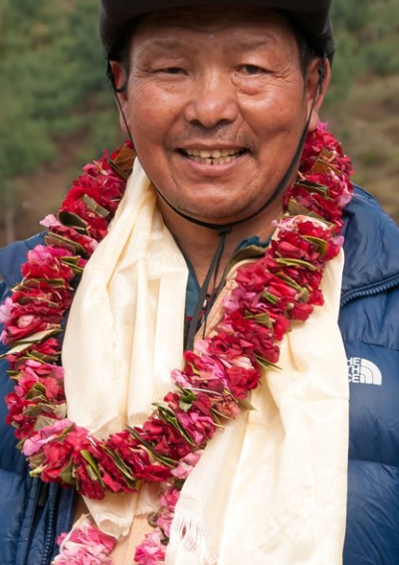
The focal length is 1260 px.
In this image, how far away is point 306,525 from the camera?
207 centimetres

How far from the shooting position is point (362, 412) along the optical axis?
2.16 m

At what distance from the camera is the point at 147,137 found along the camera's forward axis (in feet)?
7.70

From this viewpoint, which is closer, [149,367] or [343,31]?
[149,367]

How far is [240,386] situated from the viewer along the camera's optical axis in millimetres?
2244

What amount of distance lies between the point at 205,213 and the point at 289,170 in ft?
0.60

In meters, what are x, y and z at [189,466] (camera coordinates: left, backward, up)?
(0.02, -2.24, -0.33)

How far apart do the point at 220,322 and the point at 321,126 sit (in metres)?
0.50

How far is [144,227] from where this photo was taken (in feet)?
8.20

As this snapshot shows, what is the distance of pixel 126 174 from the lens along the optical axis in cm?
270

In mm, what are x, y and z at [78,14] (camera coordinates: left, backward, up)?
(4538, -47178, 10023)

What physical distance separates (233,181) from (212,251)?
212 mm

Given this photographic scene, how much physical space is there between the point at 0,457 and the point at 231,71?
0.84 metres

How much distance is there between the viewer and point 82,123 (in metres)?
44.6

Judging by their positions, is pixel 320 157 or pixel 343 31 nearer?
pixel 320 157

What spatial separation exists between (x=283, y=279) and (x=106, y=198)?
1.72 ft

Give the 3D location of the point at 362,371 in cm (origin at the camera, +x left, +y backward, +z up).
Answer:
(-29, -220, -16)

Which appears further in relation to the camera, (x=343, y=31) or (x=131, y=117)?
(x=343, y=31)

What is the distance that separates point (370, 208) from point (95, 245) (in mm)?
566

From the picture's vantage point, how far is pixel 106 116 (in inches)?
1679

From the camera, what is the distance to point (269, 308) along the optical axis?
90.4 inches
